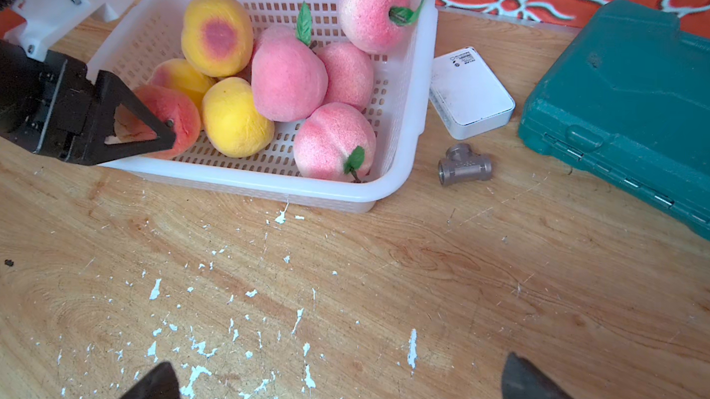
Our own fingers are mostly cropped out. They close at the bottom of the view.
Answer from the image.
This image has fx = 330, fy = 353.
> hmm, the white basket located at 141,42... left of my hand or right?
Left.
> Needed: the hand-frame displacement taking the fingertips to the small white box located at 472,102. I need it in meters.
Right: 0.141 m, up: 0.002 m, forward: 0.305 m.
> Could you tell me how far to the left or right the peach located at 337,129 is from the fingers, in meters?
Left: 0.007 m.
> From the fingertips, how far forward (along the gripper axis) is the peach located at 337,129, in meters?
0.231 m.
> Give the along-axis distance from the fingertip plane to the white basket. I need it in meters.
0.372 m.
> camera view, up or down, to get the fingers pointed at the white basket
Up.
